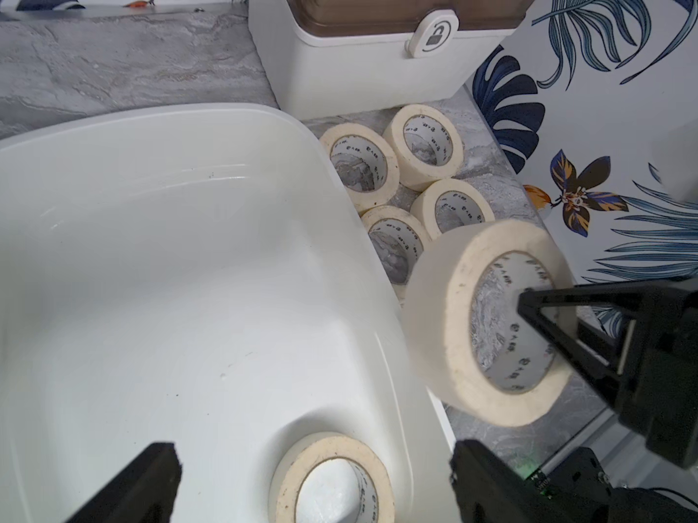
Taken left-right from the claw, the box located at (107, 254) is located two hundred twelve millimetres left.
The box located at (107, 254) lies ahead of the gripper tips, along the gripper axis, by two hundred forty-six millimetres.
